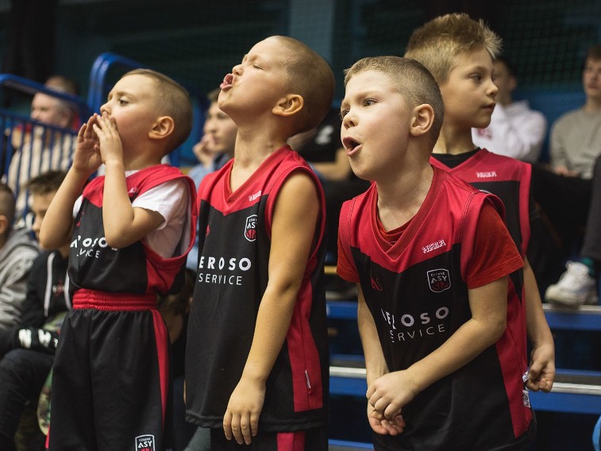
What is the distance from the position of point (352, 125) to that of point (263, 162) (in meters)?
0.34

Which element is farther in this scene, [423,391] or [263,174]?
[263,174]

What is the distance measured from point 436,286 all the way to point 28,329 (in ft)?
5.31

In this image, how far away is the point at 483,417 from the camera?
5.12 feet

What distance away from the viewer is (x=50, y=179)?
308 centimetres

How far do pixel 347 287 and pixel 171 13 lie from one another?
3.64 m

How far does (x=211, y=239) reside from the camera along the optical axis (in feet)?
6.25

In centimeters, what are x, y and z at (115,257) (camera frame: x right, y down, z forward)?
(-50, 9, 203)

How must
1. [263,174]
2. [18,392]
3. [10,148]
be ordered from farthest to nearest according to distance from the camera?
1. [10,148]
2. [18,392]
3. [263,174]

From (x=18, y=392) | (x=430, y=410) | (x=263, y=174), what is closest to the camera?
(x=430, y=410)

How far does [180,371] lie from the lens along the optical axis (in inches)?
111

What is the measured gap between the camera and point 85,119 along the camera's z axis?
424 centimetres

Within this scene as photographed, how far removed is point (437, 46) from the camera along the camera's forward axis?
2.10 m

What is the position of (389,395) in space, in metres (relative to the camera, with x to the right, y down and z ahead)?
(0.18, 0.35, 1.56)

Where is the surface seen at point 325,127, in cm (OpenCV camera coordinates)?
(14, -55, 421)

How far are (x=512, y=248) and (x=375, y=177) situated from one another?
325 millimetres

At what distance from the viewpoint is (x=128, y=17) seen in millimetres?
6408

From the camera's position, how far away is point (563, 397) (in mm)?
2524

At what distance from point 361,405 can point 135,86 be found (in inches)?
76.5

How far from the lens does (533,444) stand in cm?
317

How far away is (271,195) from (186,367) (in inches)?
19.0

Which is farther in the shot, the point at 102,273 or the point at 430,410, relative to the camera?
the point at 102,273

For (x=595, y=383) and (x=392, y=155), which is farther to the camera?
(x=595, y=383)
